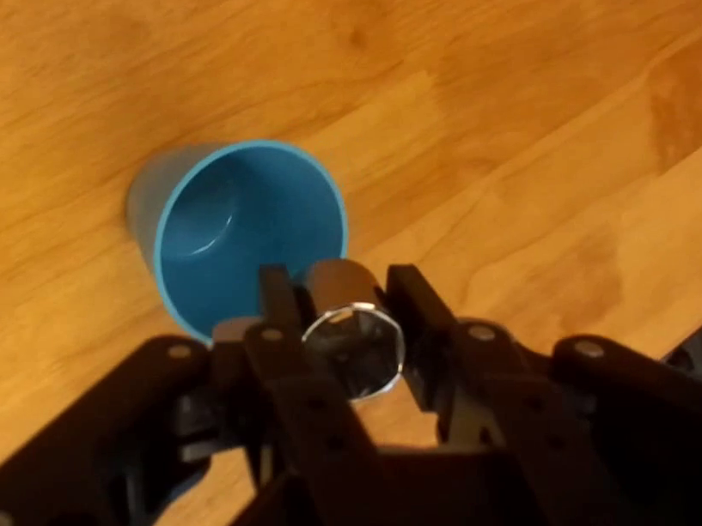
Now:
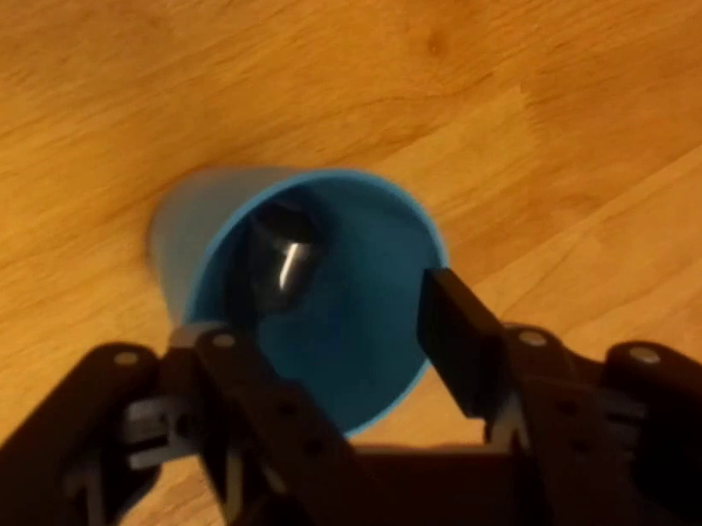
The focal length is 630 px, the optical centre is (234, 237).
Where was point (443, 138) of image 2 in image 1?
[367, 113]
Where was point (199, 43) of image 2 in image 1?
[172, 42]
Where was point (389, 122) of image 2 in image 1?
[323, 101]
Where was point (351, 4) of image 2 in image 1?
[289, 9]
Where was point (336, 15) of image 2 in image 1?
[277, 18]
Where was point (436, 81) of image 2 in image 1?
[358, 68]
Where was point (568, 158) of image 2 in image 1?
[469, 128]
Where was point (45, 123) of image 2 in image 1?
[55, 106]
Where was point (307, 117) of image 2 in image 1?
[258, 99]
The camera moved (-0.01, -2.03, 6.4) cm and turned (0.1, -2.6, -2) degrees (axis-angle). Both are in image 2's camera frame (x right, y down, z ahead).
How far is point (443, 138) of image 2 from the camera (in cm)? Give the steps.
In image 1: (367, 113)
Lens distortion: small
Corrected for the turn = (367, 113) rotated by (-0.1, 2.6, 2) degrees = (401, 118)
Disparity in x = 401 - 443 = -42 px
Pixels from centre = 401 - 234 = 167 px
Depth = (focal length * move right - pixels from centre * move ahead) / disparity = (630 * (-0.01) - 167 * 6.4) / (-42) = (-6.3 - 1068.8) / (-42) = -1075.1 / (-42) = 25.6 cm
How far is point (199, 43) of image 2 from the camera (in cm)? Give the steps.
In image 1: (172, 42)
Lens distortion: small
Corrected for the turn = (172, 42) rotated by (-0.1, 2.6, 2) degrees = (208, 42)
Disparity in x = 208 - 199 = 9 px, too small to triangulate
Depth by eye ≈ 21.4 cm
